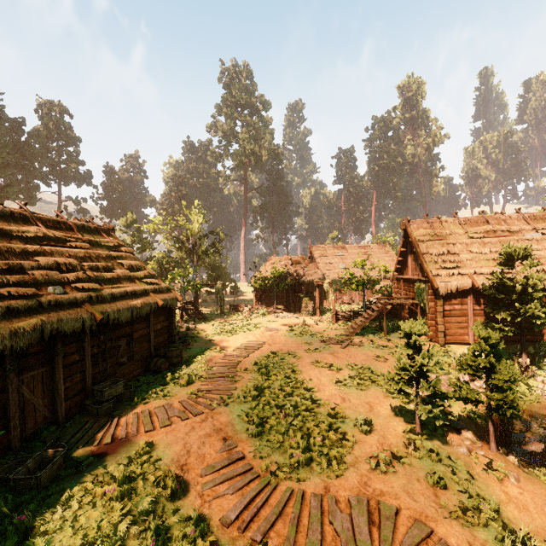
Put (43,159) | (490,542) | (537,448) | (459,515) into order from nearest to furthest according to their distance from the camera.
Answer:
(490,542) → (459,515) → (537,448) → (43,159)

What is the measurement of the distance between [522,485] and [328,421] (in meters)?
5.01

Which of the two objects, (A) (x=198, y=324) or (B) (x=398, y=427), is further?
(A) (x=198, y=324)

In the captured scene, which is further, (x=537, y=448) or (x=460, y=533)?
(x=537, y=448)

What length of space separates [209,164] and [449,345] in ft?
232

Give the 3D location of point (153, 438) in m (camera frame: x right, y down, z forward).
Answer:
(-3.53, 4.89, 8.09)

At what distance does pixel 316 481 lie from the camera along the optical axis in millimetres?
6926

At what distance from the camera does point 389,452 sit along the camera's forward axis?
7.95 metres

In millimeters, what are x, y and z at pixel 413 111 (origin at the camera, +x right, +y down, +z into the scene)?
(39197, -45154, 76250)

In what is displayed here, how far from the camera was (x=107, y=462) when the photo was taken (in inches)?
280

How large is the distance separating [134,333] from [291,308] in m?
19.5

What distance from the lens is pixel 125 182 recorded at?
61.1m

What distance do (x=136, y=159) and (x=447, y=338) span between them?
7391 cm

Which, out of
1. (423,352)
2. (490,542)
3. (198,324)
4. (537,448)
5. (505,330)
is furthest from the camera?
(198,324)

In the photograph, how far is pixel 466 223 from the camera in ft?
62.0

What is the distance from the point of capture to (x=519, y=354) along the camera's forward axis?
44.7 feet

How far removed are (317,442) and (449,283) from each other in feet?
40.6

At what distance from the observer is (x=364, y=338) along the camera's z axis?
58.2 feet

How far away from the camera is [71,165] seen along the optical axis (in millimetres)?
47219

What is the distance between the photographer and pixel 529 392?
1232 cm

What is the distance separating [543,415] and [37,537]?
1627 centimetres

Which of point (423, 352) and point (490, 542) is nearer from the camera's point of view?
point (490, 542)

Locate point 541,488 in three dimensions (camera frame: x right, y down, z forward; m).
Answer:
(6.70, 5.38, 6.82)
